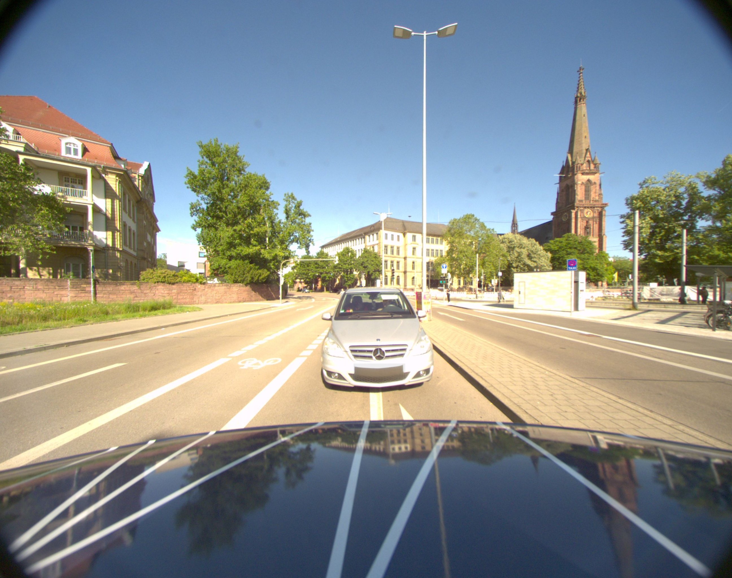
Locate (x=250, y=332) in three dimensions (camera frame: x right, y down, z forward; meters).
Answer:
(-4.93, 1.69, 10.84)

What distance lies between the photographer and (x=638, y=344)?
26.0ft

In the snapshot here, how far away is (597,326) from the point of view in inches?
451

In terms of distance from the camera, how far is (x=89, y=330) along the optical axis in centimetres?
1069

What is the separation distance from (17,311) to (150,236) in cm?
4640

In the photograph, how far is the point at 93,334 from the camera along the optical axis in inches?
390

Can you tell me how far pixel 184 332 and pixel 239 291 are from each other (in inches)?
816

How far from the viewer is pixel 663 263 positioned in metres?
40.5

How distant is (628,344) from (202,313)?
22022 millimetres

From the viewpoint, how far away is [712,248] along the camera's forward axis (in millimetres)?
35110

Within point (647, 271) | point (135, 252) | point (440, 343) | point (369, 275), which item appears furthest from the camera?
point (369, 275)

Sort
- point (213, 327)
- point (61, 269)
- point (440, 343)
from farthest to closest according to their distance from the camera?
point (61, 269)
point (213, 327)
point (440, 343)

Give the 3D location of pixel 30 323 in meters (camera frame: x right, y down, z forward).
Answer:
(-14.10, 1.33, 10.77)

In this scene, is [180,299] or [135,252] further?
[135,252]

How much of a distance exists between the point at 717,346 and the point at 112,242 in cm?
4597

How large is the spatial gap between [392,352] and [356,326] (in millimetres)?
962

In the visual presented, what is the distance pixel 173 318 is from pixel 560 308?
973 inches

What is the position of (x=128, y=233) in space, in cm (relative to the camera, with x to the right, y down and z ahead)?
(-3174, -770, 3416)

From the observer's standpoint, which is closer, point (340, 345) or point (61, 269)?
point (340, 345)

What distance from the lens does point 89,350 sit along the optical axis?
312 inches

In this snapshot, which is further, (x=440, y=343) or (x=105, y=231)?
(x=105, y=231)

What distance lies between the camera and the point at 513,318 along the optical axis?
47.7 ft

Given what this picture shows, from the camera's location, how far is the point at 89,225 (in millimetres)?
28621
